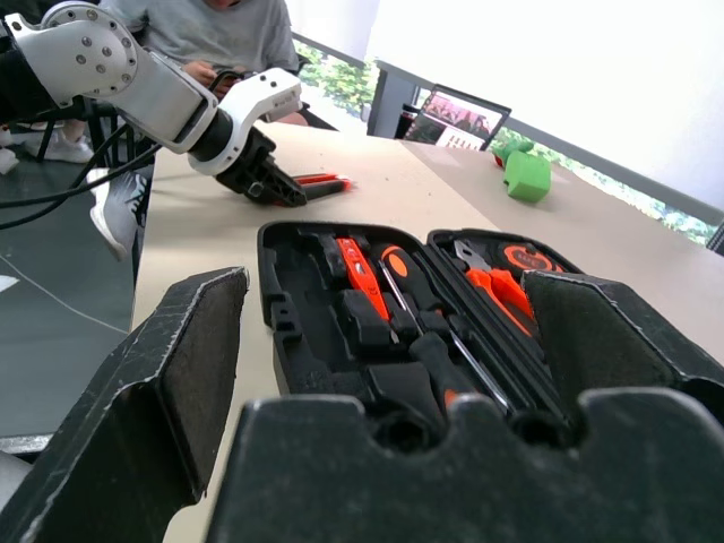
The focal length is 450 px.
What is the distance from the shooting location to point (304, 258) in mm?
360

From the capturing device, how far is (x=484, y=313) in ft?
1.022

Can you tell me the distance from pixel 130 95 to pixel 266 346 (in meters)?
0.203

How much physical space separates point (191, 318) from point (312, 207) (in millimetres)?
404

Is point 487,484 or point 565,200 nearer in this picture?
point 487,484

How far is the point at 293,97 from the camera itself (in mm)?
397

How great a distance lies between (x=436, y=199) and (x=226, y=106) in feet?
0.956

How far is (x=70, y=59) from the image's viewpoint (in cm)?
27.6

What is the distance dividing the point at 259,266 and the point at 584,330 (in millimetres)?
255

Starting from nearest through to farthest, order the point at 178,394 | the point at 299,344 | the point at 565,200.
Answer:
the point at 178,394 → the point at 299,344 → the point at 565,200

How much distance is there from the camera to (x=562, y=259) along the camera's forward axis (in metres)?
0.418

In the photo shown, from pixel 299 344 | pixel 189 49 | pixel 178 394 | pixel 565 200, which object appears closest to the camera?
pixel 178 394

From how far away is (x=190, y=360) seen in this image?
6.6 cm

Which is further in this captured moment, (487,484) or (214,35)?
(214,35)

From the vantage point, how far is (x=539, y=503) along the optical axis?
0.129 ft

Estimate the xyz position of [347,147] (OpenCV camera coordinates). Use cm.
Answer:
(-1.3, -19.2, 70.1)

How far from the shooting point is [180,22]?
43.43 inches

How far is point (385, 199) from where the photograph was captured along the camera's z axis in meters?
0.534

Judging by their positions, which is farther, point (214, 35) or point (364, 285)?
point (214, 35)

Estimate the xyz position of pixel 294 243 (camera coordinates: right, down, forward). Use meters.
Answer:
(-0.050, -0.022, 0.367)

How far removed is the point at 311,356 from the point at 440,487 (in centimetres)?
21.1

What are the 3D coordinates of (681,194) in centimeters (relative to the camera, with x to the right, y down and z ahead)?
(56.6, -13.2, 76.7)

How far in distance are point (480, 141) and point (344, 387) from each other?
0.888 metres
